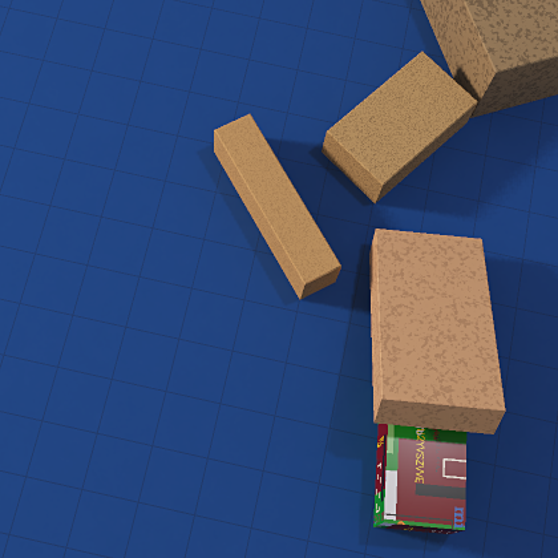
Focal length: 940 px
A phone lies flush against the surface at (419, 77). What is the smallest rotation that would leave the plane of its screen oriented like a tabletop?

0°

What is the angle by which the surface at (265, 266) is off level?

0°

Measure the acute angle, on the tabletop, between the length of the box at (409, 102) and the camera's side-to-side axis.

44°

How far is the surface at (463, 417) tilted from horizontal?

67°

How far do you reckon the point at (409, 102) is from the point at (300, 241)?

5.0 in

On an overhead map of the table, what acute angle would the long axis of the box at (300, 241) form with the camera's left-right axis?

61°

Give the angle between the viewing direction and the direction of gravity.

19°

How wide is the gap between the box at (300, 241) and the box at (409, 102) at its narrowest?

1.5 in

